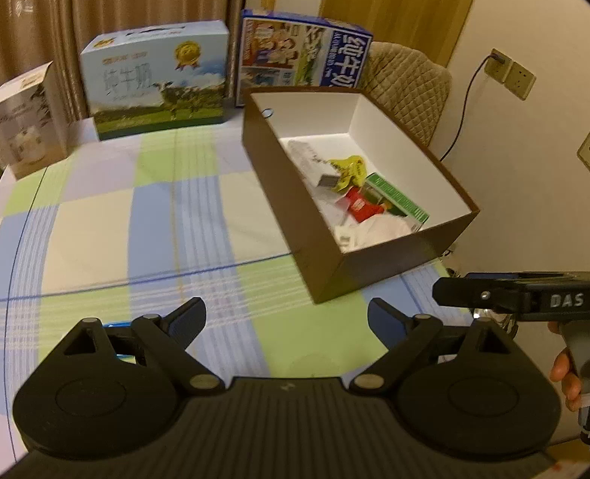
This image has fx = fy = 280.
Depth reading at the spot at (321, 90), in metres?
0.472 m

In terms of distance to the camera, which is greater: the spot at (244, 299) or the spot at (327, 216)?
the spot at (327, 216)

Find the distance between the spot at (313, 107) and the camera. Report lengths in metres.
0.498 m

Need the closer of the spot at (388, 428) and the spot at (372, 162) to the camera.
the spot at (388, 428)

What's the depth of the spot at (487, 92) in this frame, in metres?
0.622 m

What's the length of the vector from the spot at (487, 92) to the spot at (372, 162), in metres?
0.531 m

